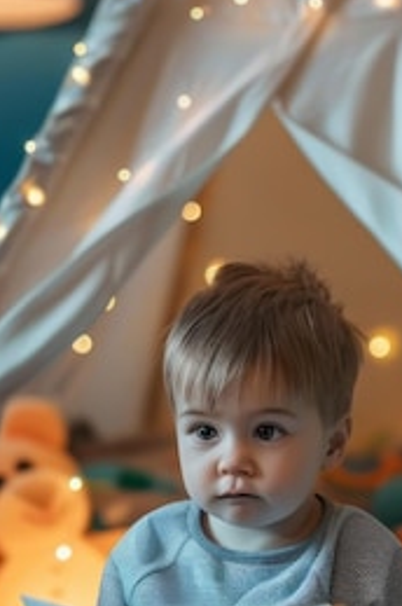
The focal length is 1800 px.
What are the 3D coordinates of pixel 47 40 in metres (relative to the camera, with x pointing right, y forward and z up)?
(-0.32, 3.73, 0.54)

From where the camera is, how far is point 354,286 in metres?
3.04

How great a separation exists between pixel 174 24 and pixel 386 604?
1.02 meters

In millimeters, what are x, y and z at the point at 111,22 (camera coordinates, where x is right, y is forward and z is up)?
(-123, 2468, 384)

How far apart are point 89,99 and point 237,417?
805mm

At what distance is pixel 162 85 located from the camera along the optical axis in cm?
251

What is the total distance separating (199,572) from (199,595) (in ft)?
0.08

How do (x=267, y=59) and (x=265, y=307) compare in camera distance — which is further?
(x=267, y=59)

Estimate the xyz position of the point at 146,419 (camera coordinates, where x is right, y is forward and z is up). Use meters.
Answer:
(-0.10, 3.15, -0.21)

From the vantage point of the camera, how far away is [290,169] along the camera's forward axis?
309 cm

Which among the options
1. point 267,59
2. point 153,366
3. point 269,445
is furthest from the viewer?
point 153,366

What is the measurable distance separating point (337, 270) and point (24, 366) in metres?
0.83

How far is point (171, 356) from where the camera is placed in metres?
1.83

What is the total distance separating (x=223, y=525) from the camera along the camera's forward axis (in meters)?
1.87

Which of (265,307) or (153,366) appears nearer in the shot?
(265,307)

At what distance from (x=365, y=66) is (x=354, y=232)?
63 cm

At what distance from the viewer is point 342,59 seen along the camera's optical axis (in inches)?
97.6

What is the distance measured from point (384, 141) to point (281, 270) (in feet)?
1.77

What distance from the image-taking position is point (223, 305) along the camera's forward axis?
6.01ft

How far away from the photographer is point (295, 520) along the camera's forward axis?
1.86 m

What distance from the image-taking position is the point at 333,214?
10.1ft

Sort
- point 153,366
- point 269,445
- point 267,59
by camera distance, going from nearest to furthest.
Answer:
point 269,445
point 267,59
point 153,366
